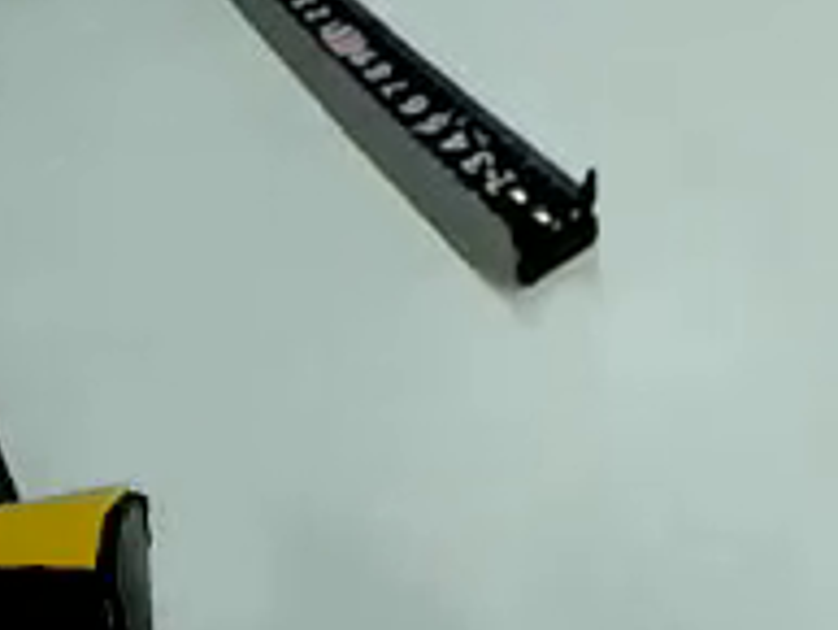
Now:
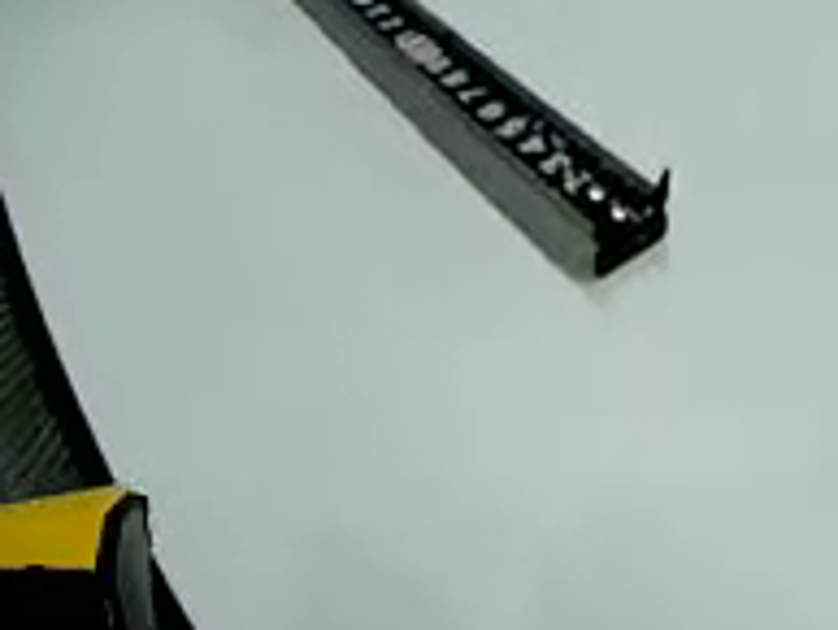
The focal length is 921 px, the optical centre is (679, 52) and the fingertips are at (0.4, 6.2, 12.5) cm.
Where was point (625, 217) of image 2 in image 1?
[549, 222]
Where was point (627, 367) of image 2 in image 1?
[553, 384]
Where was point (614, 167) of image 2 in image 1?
[539, 165]
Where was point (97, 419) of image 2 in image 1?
[3, 445]
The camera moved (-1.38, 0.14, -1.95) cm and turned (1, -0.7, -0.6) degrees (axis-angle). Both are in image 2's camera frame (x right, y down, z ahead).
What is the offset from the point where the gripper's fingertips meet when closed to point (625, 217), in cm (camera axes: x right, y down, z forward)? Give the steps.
In image 1: (549, 222)
Lens distortion: small
Corrected for the turn = (549, 222) rotated by (-1, 0.7, 0.6) degrees = (558, 237)
Disparity in x = 558 − 625 = -67 px
Pixels from centre = 558 − 679 = -121 px
Depth = (focal length × move right − pixels from centre × move ahead) ÷ disparity = (921 × (-1.38) − (-121) × (-1.95)) ÷ (-67) = (-1270.98 − 235.95) ÷ (-67) = -1506.93 ÷ (-67) = 22.5 cm
Right of the camera = (x − centre x) × depth ÷ focal length = (625 − 679) × 22.5 ÷ 921 = -1.3 cm
Down from the camera = (y − centre y) × depth ÷ focal length = (217 − 52) × 22.5 ÷ 921 = 4.0 cm
From the fingertips = (right, down, depth) − fingertips = (-1.3, 4.0, 22.5) − (0.4, 6.2, 12.5) = (-1.7, -2.2, 10.0) cm
Between the fingers? no
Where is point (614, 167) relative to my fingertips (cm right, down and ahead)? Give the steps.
In image 1: (539, 165)
Lens distortion: small
Corrected for the turn = (539, 165) rotated by (-1, 0.7, 0.6) degrees = (549, 180)
Disparity in x = 549 − 614 = -65 px
Pixels from centre = 549 − 679 = -130 px
Depth = (focal length × move right − pixels from centre × move ahead) ÷ disparity = (921 × (-1.38) − (-130) × (-1.95)) ÷ (-65) = (-1270.98 − 253.5) ÷ (-65) = -1524.48 ÷ (-65) = 23.5 cm
Right of the camera = (x − centre x) × depth ÷ focal length = (614 − 679) × 23.5 ÷ 921 = -1.7 cm
Down from the camera = (y − centre y) × depth ÷ focal length = (167 − 52) × 23.5 ÷ 921 = 2.9 cm
From the fingertips = (right, down, depth) − fingertips = (-1.7, 2.9, 23.5) − (0.4, 6.2, 12.5) = (-2.1, -3.3, 11.0) cm
Between the fingers? no
